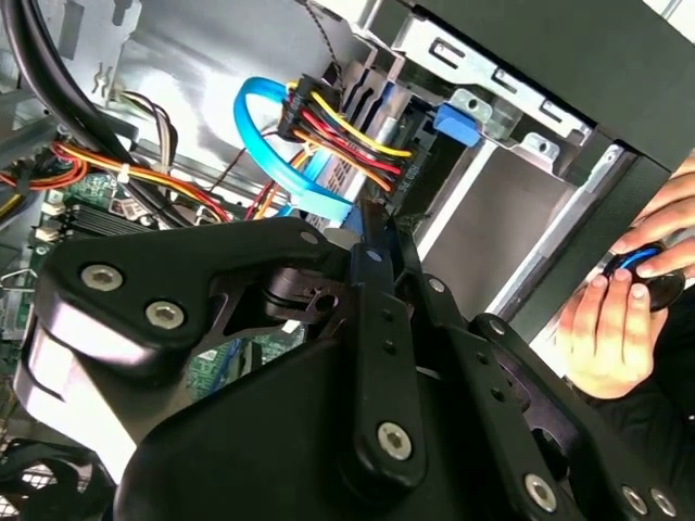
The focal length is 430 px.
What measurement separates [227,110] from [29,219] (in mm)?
160

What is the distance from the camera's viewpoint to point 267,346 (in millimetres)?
375

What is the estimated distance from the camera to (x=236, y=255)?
0.093m

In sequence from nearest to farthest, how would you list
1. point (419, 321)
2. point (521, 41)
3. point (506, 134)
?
1. point (419, 321)
2. point (521, 41)
3. point (506, 134)

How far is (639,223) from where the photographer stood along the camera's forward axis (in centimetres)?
37.4

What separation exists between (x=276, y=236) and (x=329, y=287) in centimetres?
2.0

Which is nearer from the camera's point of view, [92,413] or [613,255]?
[92,413]

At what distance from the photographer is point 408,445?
6.4 centimetres

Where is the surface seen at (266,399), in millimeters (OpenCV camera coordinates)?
(-13, 23, 69)

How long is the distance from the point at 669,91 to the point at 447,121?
0.256 feet

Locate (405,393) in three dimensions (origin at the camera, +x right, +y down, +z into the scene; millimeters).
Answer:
(10, 23, 73)

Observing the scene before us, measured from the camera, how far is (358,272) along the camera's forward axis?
0.111 metres

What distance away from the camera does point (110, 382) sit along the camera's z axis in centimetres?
6.7

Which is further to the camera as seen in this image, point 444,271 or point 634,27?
point 444,271

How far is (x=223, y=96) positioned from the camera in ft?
0.947

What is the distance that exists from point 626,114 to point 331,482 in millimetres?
159

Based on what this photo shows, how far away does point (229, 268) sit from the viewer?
89mm
